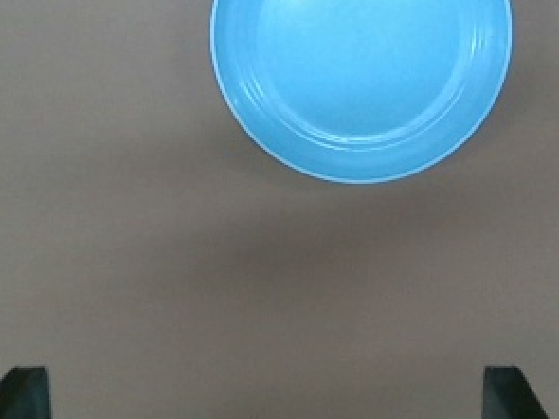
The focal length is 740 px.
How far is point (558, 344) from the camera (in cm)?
54.4
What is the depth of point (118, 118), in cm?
51.1
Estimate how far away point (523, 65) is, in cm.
51.0
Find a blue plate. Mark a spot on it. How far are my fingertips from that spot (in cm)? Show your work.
Where the fingertips would meet: at (268, 382), depth ≈ 16.4 cm
Blue plate: at (360, 12), depth ≈ 49.6 cm
Ahead = object depth - fingertip depth = 49.6 - 16.4 = 33.2 cm
Right of the fingertips ≈ 4.1 cm
Down from the fingertips ≈ -12.5 cm
Straight-line distance = √(ahead² + right² + down²) = √(33.2² + 4.1² + (-12.5)²) = 35.7 cm
